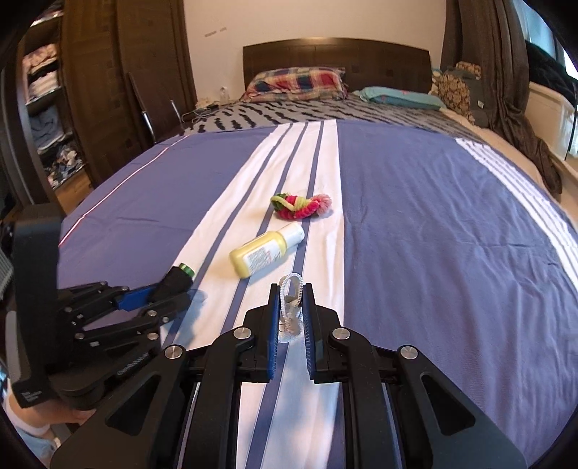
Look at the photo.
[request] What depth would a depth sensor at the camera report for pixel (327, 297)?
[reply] 19.4 cm.
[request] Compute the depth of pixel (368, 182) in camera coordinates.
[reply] 34.2 cm.
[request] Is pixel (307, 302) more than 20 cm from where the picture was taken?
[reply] No.
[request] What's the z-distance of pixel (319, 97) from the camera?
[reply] 114.1 cm.
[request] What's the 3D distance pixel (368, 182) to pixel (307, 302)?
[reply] 29.8 cm.
